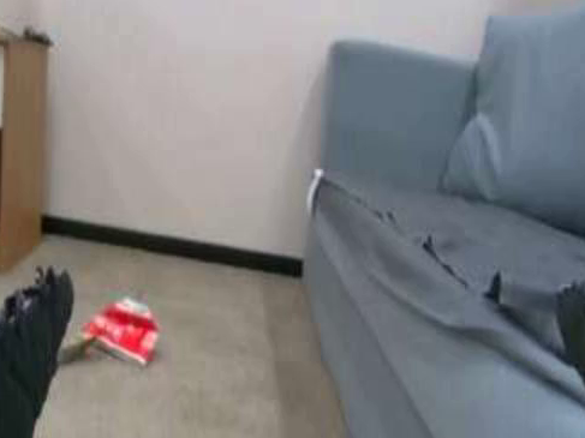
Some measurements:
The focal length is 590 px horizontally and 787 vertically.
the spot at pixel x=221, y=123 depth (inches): 72.2
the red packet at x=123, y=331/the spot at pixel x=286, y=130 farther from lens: spot at pixel x=286, y=130
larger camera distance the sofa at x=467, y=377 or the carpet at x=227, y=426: carpet
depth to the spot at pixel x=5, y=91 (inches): 54.4
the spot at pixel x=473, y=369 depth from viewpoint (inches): 21.0
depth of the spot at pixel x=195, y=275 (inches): 68.3
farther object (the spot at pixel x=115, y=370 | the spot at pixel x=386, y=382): spot at pixel x=115, y=370
